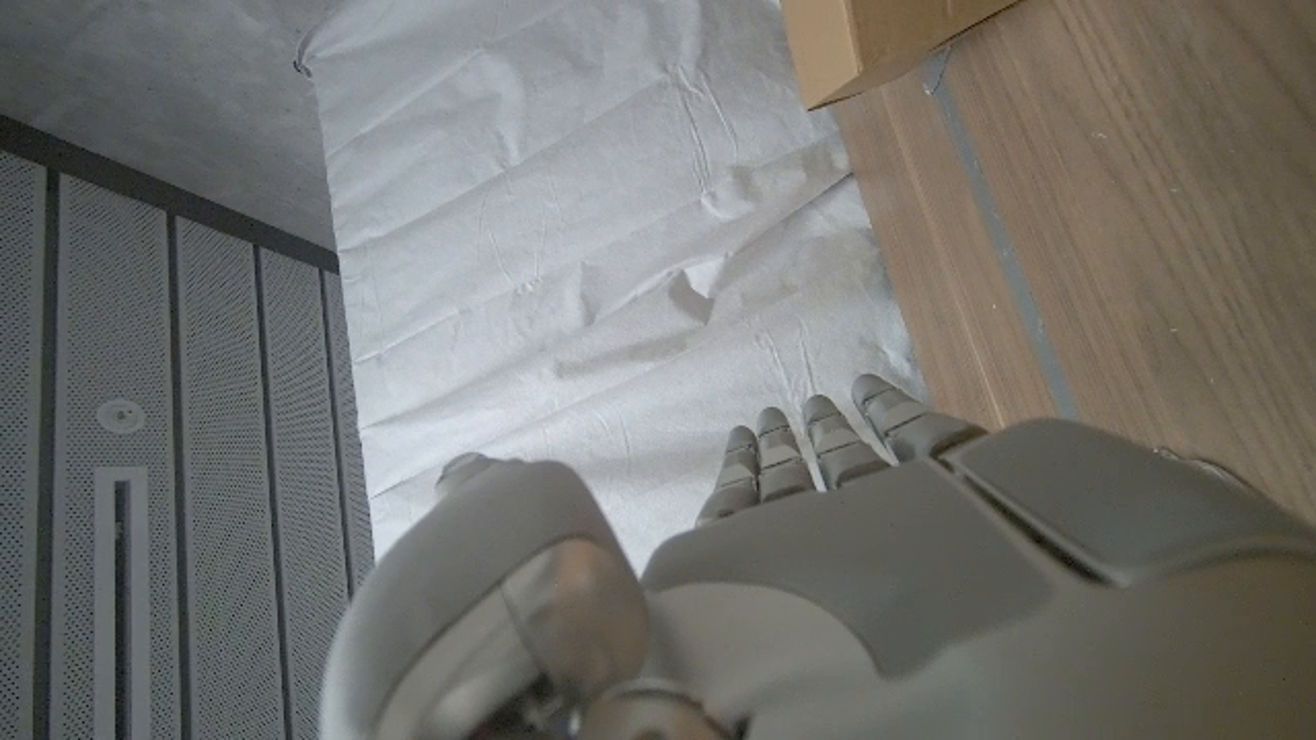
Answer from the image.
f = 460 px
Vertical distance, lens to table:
0.151 metres.
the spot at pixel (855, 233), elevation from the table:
0.018 metres.
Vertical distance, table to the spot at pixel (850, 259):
0.034 metres.
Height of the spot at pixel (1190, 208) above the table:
0.000 metres.
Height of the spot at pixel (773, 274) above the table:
0.130 metres.
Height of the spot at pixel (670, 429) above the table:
0.318 metres.
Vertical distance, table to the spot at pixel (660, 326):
0.293 metres.
